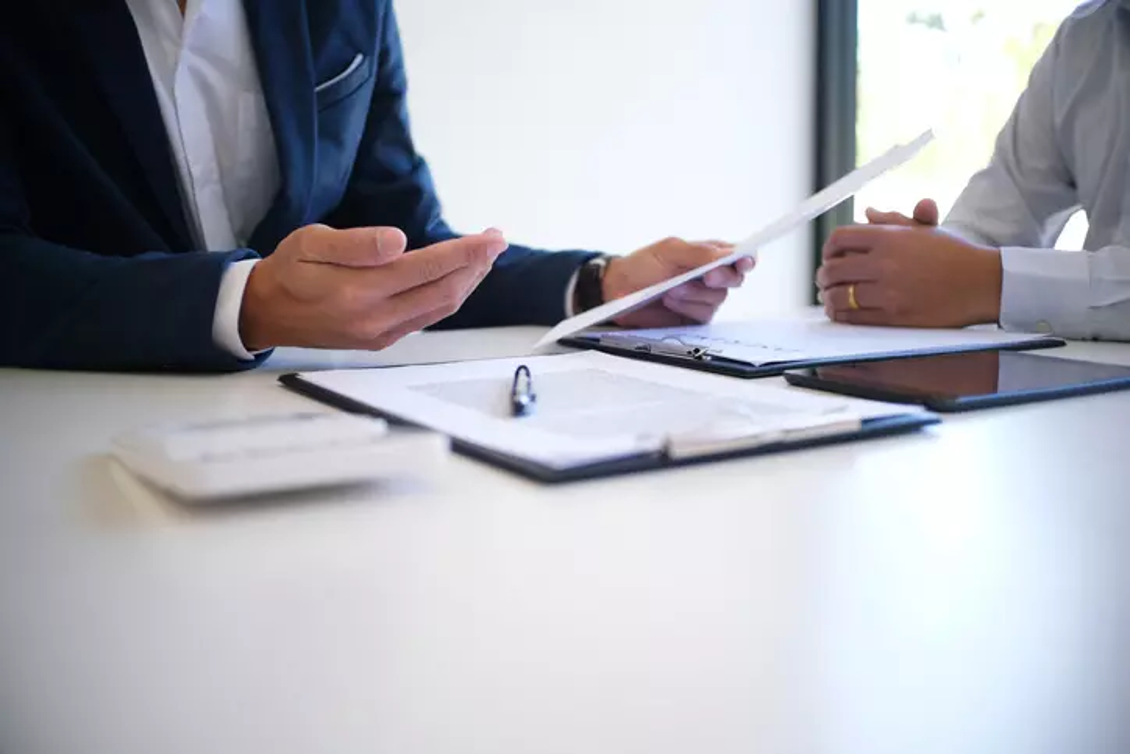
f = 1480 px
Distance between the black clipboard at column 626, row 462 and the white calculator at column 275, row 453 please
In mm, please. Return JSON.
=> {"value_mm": 174}
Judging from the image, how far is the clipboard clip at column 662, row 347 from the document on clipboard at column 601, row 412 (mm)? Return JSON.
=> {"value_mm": 282}
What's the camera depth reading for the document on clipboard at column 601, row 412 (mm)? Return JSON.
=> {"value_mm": 847}
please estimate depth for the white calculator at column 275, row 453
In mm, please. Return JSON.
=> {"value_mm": 707}
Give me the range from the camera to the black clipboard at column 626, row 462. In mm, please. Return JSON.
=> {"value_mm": 746}
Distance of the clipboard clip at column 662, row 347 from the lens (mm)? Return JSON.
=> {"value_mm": 1120}
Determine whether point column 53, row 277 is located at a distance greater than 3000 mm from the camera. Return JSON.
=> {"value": false}
